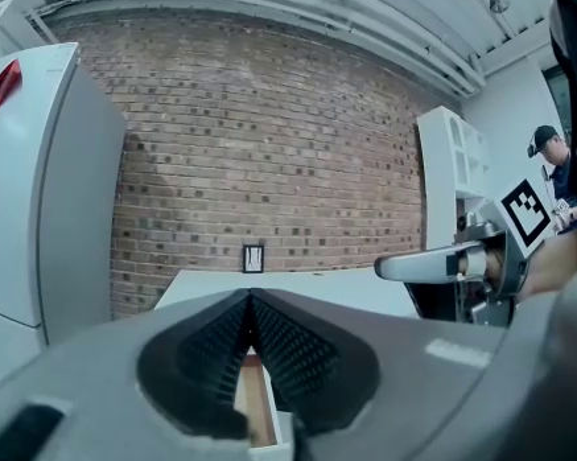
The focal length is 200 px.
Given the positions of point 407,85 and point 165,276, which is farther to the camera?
point 407,85

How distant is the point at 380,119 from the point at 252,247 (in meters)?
1.338

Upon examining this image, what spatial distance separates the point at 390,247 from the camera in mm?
1439

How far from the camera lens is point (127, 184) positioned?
0.789 m

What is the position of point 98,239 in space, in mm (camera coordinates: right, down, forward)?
(-788, 78, 616)

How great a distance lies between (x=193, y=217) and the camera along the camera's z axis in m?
0.938

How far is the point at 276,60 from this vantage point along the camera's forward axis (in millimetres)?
1033

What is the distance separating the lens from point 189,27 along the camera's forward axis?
787mm

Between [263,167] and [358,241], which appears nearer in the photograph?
[263,167]

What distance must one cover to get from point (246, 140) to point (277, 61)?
64.5 centimetres

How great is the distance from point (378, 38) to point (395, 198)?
1321 millimetres

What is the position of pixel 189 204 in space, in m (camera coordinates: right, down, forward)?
(-0.500, -0.124, 0.924)

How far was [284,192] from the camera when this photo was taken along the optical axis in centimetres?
111.1

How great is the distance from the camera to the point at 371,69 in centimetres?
134.4

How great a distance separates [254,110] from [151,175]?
69.3 centimetres

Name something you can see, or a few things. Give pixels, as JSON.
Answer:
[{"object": "drawer", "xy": [254, 402]}]

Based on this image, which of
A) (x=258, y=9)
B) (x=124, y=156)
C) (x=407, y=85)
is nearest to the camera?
(x=124, y=156)

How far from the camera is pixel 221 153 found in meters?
0.961
